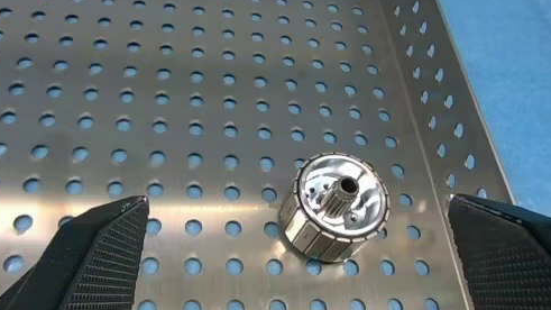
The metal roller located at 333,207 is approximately 5 centimetres in width.
